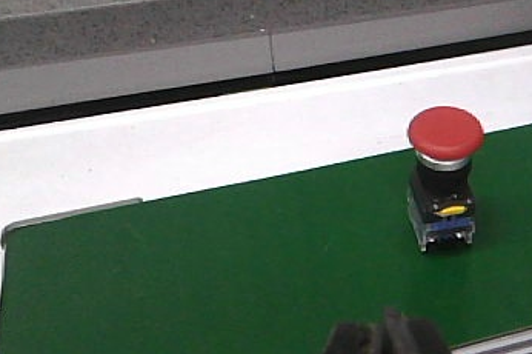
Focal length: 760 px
would the red button located at <443, 133> be more than 2.7 in across Answer: no
